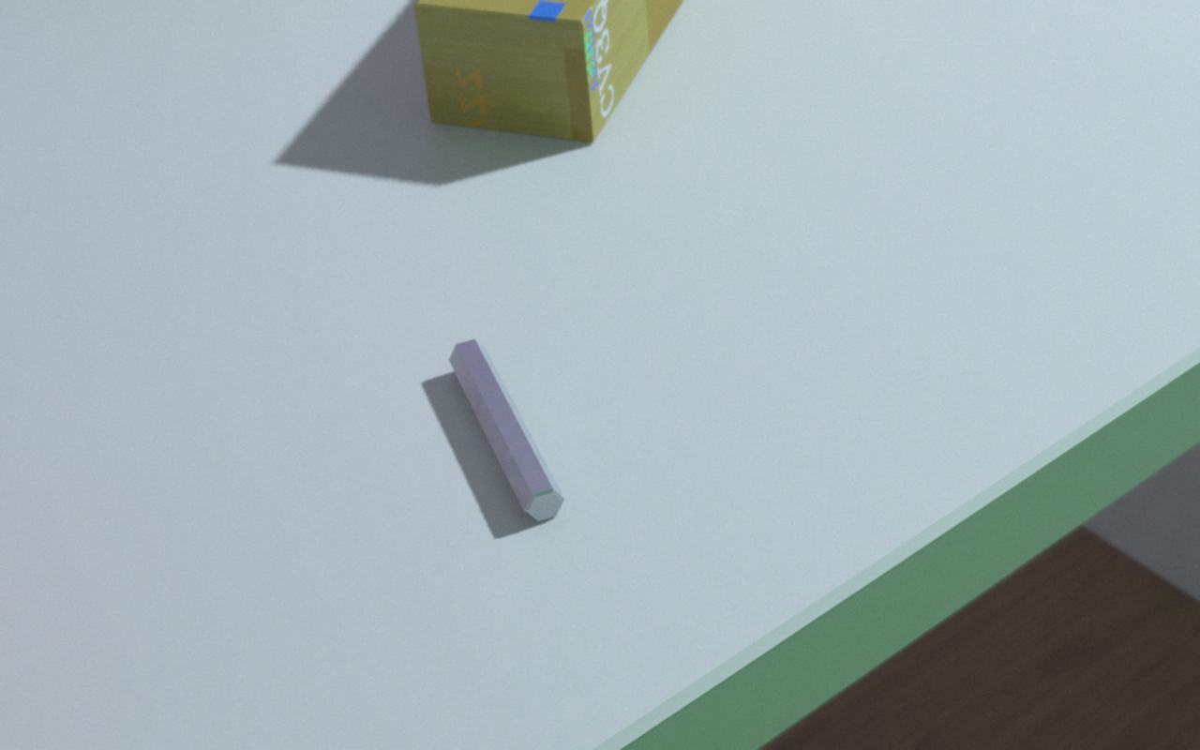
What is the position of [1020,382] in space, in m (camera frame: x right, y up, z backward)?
(0.093, -0.002, -0.444)

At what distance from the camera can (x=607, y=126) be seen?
0.541 metres

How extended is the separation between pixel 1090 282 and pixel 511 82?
6.30 inches

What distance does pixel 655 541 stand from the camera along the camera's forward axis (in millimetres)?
414

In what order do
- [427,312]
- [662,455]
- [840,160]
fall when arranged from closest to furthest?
[662,455] < [427,312] < [840,160]

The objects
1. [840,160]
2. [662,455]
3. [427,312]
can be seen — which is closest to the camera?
[662,455]

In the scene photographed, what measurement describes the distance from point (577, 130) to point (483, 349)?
96 mm

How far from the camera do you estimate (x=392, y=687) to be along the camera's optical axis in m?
0.388

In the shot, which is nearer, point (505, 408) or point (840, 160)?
point (505, 408)

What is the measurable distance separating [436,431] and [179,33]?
0.210 metres

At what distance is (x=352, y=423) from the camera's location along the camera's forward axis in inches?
17.76

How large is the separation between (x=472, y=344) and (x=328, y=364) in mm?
36

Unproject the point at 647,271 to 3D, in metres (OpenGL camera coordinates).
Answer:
(0.011, 0.025, -0.488)

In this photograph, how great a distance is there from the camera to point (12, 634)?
1.335ft

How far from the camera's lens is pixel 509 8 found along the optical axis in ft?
1.704

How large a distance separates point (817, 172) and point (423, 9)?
0.364ft

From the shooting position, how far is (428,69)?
53.7 centimetres

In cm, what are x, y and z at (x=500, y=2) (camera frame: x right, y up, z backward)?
(-2.6, 9.7, -52.3)

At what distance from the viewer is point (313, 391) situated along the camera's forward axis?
46.1cm

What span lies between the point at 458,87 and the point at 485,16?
0.081 feet

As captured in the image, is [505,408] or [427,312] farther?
[427,312]

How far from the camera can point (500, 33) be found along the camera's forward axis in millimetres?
522
